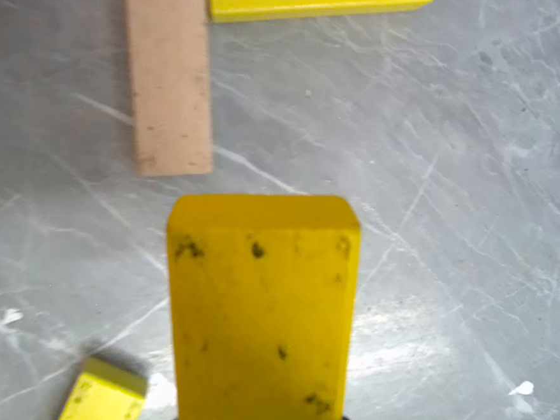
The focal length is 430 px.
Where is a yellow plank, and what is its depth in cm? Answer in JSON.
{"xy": [263, 255], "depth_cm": 6.3}
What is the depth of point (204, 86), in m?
0.16
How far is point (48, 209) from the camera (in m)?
0.17
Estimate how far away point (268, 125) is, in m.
0.18
